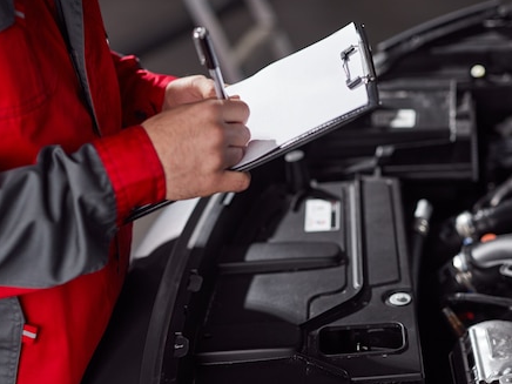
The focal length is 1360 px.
length estimate for the clipboard located at (303,98): 0.3 m
3D distance between the clipboard located at (303,98) and the black pen located at (209,59): 0.1 m
the black pen range from camera: 1.4 m
